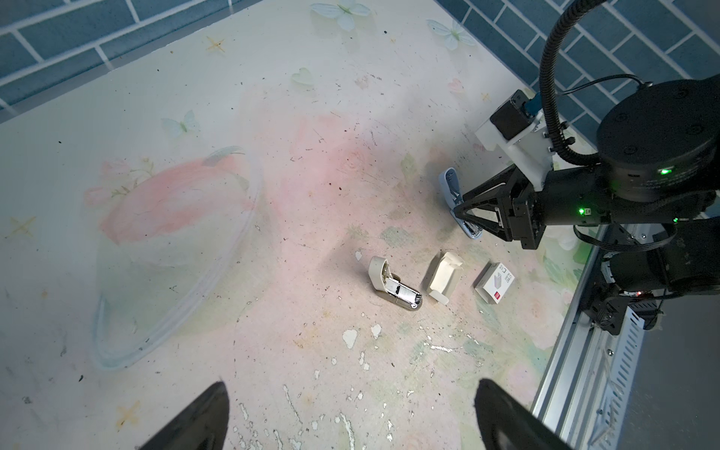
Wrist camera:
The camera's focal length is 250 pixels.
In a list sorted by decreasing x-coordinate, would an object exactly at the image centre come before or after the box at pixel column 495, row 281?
after
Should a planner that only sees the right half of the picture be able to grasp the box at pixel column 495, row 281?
yes
